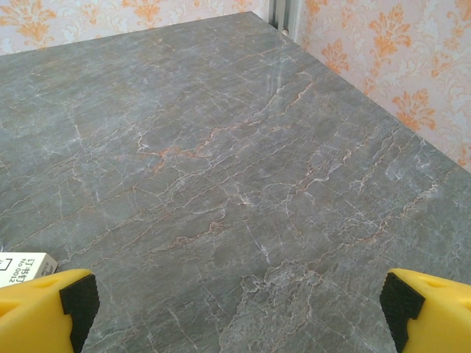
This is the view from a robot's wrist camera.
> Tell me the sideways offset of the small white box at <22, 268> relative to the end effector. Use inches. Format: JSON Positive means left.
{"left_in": 4.6}
